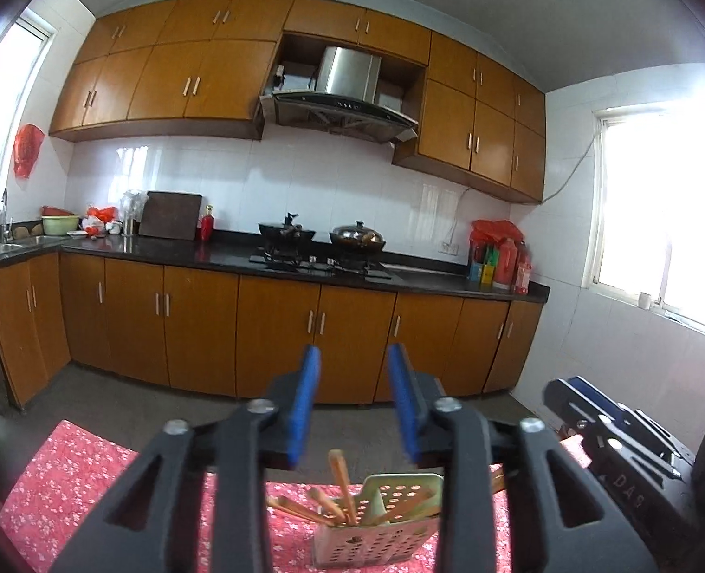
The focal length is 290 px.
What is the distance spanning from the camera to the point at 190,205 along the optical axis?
60.00 inches

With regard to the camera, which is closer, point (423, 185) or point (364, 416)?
point (364, 416)

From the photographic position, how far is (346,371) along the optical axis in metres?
1.441

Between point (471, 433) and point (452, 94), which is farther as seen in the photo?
point (452, 94)

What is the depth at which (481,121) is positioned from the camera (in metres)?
1.488

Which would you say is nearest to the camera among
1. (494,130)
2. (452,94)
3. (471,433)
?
(471,433)

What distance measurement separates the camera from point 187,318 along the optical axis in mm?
1184

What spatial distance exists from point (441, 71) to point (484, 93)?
13.47 inches

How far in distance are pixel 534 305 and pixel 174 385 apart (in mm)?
2257

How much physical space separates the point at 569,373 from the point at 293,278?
175.6 centimetres

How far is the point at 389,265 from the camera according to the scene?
194.3 cm

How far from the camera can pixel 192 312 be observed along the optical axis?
46.65 inches

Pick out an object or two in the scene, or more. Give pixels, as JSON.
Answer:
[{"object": "pale green perforated utensil holder", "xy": [378, 544]}, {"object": "red floral tablecloth", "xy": [77, 481]}, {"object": "dark counter", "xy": [216, 254]}]

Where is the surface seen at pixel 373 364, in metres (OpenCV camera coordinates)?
(0.112, 0.409, 1.466)

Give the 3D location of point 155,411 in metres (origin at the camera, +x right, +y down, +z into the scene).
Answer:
(-0.997, 0.636, 1.088)

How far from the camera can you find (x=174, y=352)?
3.953 feet

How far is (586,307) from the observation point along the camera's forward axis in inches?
52.42

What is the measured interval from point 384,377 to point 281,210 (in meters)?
1.174
